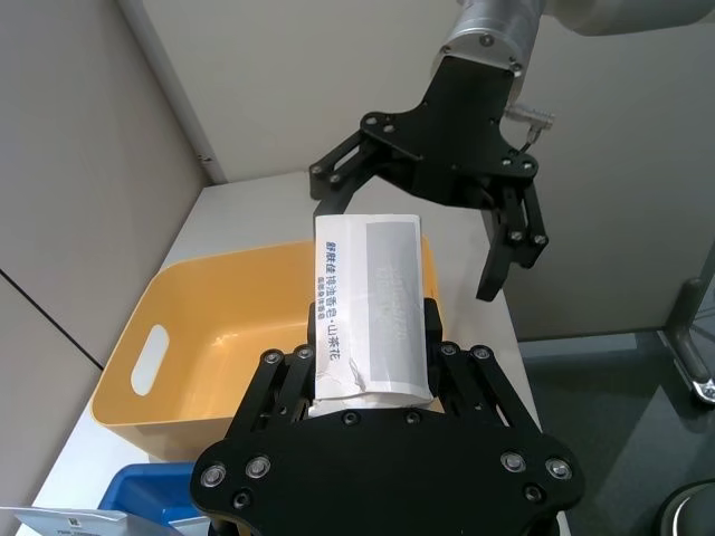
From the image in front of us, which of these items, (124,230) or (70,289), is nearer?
(70,289)

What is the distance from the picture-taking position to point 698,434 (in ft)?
3.451

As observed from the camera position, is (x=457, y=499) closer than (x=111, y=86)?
Yes

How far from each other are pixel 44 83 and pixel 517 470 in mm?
630

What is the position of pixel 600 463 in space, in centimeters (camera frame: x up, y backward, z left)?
(-46.5, -103.1, -58.0)

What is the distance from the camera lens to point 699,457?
3.318ft

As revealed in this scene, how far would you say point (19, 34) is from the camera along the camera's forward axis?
0.482 m

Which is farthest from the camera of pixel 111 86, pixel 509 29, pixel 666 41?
pixel 666 41

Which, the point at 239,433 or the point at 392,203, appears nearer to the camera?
the point at 239,433

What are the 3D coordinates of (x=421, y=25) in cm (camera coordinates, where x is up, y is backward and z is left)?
(38.1, -68.3, -10.3)

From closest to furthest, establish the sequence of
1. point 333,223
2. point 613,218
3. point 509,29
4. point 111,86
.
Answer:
point 333,223
point 509,29
point 111,86
point 613,218

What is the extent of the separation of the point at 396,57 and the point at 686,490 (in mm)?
1062

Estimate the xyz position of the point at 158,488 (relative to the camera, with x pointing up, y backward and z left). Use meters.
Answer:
(-0.183, -0.361, 0.165)

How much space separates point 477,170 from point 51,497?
0.495m

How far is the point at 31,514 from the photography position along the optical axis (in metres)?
0.233

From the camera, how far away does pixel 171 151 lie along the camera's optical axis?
2.562 feet

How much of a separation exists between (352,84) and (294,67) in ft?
0.331

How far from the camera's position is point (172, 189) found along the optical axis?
77.5cm

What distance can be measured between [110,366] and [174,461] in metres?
0.100

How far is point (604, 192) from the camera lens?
89.5cm

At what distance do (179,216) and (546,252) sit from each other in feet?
2.608

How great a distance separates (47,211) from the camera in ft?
1.630

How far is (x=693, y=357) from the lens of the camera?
1129 mm
